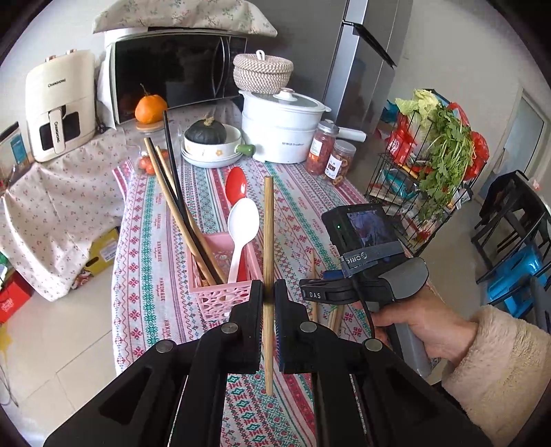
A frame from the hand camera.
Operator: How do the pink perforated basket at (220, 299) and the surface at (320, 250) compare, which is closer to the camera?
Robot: pink perforated basket at (220, 299)
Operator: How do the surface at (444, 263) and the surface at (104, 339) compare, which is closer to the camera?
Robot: surface at (104, 339)
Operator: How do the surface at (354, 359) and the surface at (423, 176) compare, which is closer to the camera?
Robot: surface at (354, 359)
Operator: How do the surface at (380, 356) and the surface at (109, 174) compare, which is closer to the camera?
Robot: surface at (380, 356)
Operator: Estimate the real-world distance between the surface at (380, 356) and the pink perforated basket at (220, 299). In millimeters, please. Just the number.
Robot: 202
